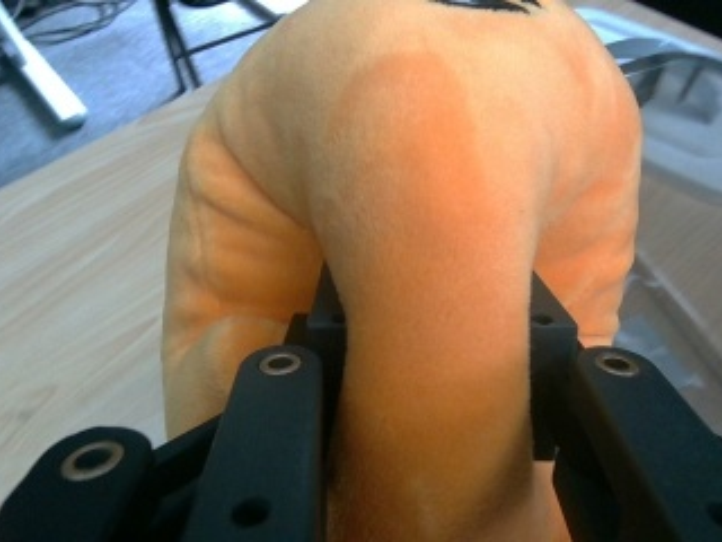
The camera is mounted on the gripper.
The spot at pixel (172, 107) has a depth from the camera of 45.3 cm.
The plush toy at pixel (438, 226) has a depth from the camera of 7.6 cm.
The spot at pixel (73, 23) has a depth from the camera of 167.1 cm.
The spot at pixel (23, 98) has a depth from the camera of 149.3 cm.
The spot at pixel (492, 197) has a depth from the camera of 7.7 cm.
The spot at pixel (244, 25) has a depth from the camera of 153.1 cm.
